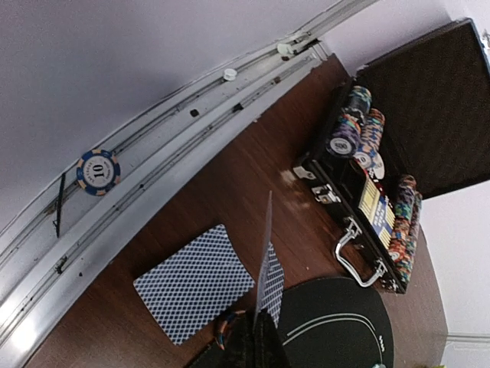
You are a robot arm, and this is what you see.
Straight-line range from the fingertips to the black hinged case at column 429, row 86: 402 mm.
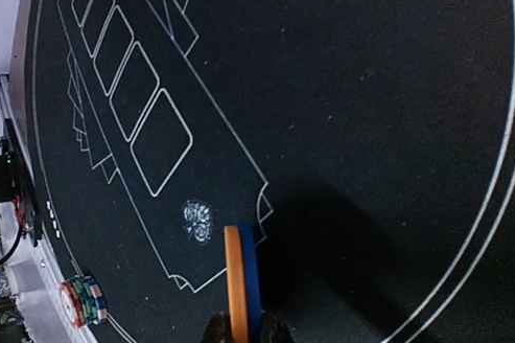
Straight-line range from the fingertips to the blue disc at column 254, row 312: 14 mm.
